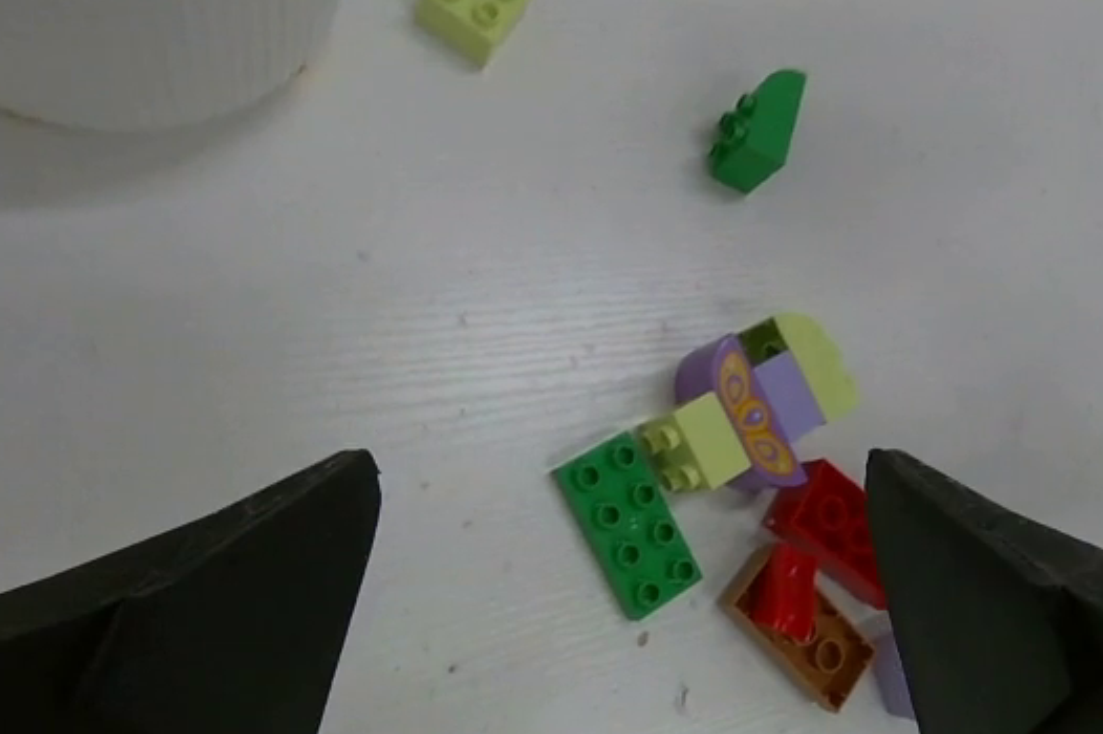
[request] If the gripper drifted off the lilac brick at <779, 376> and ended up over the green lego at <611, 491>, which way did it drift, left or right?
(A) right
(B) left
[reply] B
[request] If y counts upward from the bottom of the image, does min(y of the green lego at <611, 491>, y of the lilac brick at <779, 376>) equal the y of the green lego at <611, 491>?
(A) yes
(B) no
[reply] A
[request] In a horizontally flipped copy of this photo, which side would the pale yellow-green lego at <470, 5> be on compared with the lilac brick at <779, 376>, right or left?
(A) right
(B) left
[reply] A
